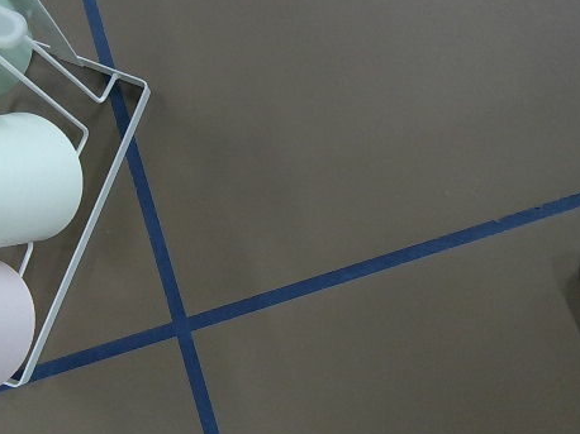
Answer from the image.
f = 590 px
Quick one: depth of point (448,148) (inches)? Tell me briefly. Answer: Judging by eye, point (448,148) is 17.2 inches from the camera.
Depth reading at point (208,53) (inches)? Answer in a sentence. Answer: Seen from the camera, point (208,53) lies at a depth of 17.2 inches.
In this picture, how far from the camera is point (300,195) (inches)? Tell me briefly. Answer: The depth at point (300,195) is 16.7 inches.
